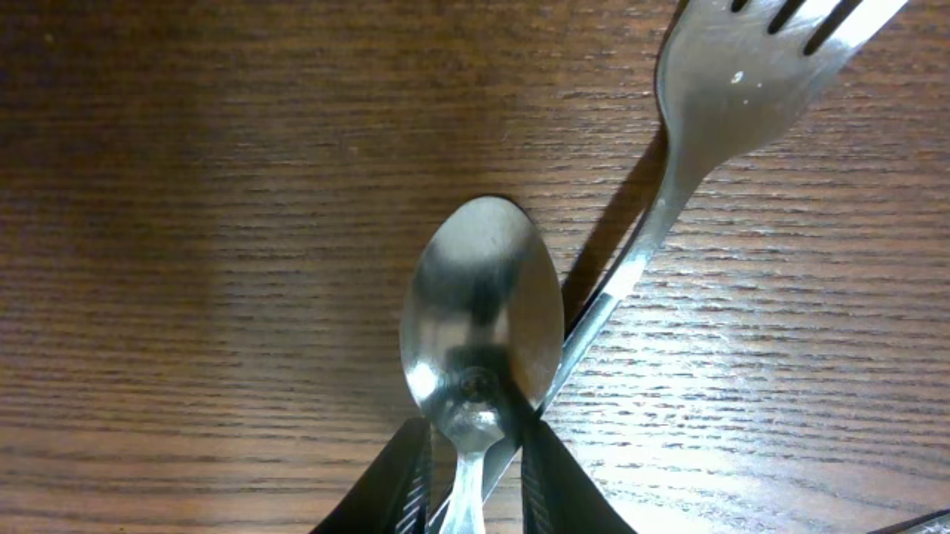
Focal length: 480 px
(1) Hey, is the fork @ 757,52 within 37 mm of your fingertips right now?
(A) No (B) Yes
Solution: A
(2) Estimate the straight-line distance from the gripper tips to the spoon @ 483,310.
(A) 44 mm (B) 70 mm (C) 28 mm
Solution: C
